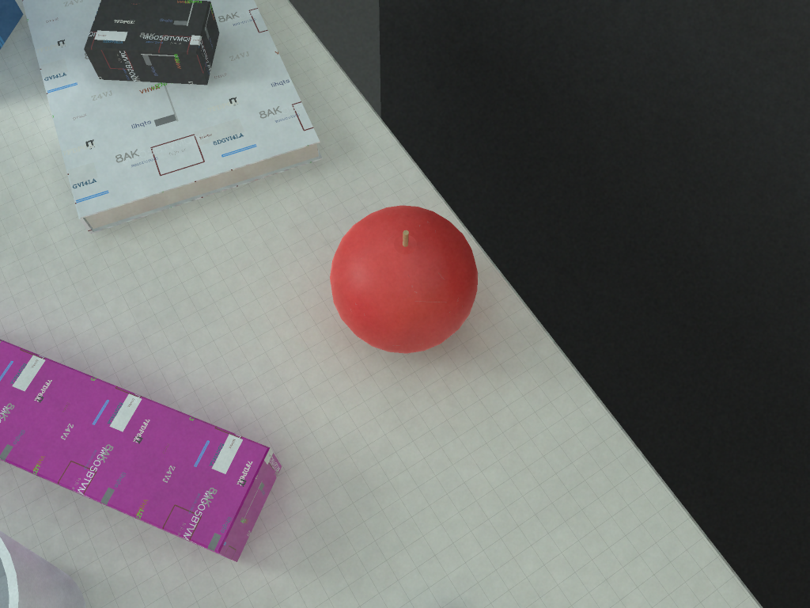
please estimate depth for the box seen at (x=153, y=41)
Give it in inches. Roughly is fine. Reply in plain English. From the viewpoint of this photo, the box seen at (x=153, y=41) is 16 inches away.
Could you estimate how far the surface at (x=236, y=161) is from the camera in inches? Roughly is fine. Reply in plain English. The camera is separated from the surface at (x=236, y=161) by 15 inches.
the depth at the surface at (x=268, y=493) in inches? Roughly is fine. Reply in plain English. The surface at (x=268, y=493) sits 13 inches from the camera.
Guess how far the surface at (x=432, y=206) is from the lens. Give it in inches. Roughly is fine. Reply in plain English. The distance from the camera to the surface at (x=432, y=206) comes out to 16 inches.
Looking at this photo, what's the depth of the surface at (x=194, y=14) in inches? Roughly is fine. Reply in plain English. The camera depth at the surface at (x=194, y=14) is 16 inches.
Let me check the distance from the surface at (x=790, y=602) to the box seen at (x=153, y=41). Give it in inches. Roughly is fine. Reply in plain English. A string stretched from the surface at (x=790, y=602) to the box seen at (x=153, y=41) would measure 32 inches.
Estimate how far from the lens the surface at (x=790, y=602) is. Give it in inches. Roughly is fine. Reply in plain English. From where the picture was taken, the surface at (x=790, y=602) is about 29 inches away.
